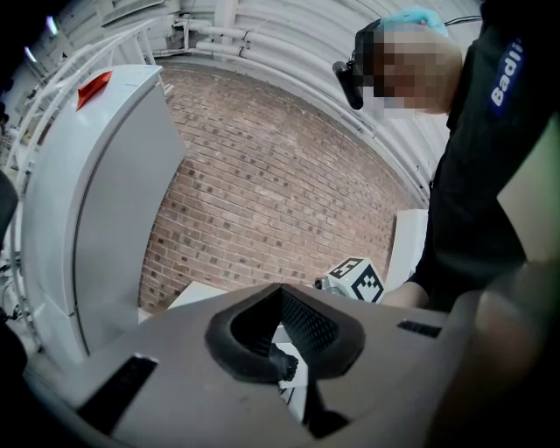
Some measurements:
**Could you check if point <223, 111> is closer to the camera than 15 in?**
no

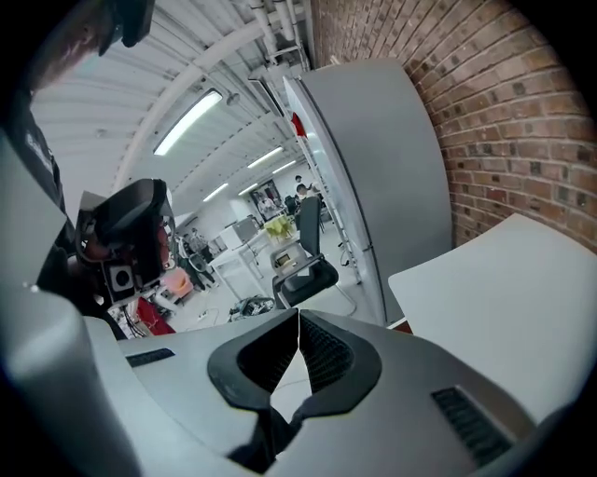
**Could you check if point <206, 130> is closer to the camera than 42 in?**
no

